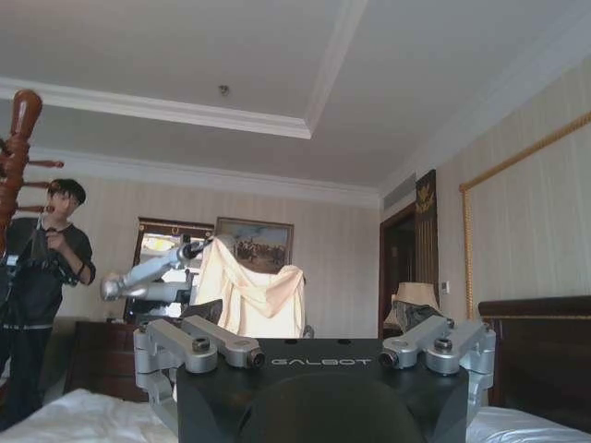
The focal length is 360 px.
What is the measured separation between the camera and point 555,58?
1.813 metres

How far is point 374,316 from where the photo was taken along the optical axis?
12.368 feet

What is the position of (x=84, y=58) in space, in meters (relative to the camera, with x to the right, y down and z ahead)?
(-1.414, -1.137, 2.451)

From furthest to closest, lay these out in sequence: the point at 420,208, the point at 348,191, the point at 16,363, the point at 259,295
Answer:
the point at 348,191
the point at 420,208
the point at 16,363
the point at 259,295

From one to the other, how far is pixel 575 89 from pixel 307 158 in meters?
2.126

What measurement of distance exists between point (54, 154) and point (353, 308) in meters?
3.473

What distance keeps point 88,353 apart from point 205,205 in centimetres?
171.2

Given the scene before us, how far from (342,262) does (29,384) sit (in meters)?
2.783

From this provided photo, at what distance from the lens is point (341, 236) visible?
12.936 ft

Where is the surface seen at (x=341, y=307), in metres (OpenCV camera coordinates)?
(0.516, 0.864, 3.754)

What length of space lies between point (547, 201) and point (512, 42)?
87.1cm

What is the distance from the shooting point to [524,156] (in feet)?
6.441

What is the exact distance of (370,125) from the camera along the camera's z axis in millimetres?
2823

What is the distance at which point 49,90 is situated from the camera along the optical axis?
9.179 ft

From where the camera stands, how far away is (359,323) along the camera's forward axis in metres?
3.735

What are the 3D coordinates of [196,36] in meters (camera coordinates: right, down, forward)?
(-0.578, -1.145, 2.185)

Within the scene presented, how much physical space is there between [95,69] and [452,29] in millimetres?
2342

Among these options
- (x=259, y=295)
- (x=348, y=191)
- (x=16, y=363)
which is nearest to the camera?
(x=259, y=295)

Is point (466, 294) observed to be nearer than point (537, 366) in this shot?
No

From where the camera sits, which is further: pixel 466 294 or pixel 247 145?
pixel 247 145

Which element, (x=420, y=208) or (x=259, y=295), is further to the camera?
(x=420, y=208)

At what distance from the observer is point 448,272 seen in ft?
8.434

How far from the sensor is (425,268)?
2.884 m
